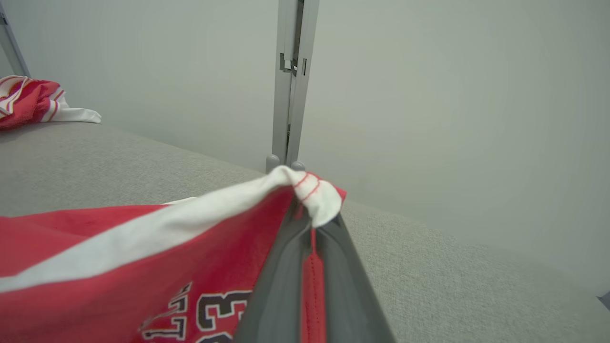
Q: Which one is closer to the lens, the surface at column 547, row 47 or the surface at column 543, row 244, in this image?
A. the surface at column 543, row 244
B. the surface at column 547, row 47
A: B. the surface at column 547, row 47
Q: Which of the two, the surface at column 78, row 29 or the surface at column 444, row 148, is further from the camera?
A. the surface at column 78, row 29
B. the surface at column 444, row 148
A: A. the surface at column 78, row 29
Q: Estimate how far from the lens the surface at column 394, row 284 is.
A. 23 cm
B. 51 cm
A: A. 23 cm
